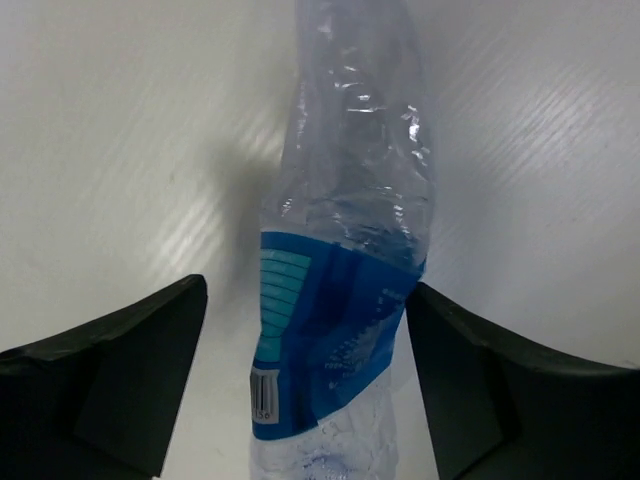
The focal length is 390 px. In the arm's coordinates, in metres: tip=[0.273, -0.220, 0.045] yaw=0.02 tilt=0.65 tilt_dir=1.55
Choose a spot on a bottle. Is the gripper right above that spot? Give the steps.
Bottle: at (330, 380)
Spot straight below the gripper: (304, 287)
Gap right in the picture ≈ 0.009 m
Gap up in the picture ≈ -0.027 m
Picture right, in the arm's axes = (cos(yaw), sin(yaw)) = (cos(0.02), sin(0.02)) = (1.000, 0.020)
Picture up, in the arm's axes = (-sin(yaw), cos(yaw)) = (-0.020, 1.000)
Move = gap right × picture right + gap up × picture up = 0.009 × (1.000, 0.020) + (-0.027) × (-0.020, 1.000) = (0.010, -0.027) m
Target = tip + move = (0.273, -0.220) + (0.010, -0.027) = (0.283, -0.247) m
Distance to move = √(0.010² + (-0.027)²) = 0.029 m
Lined up (within 0.02 m)? 0.029 ≥ 0.02, so no
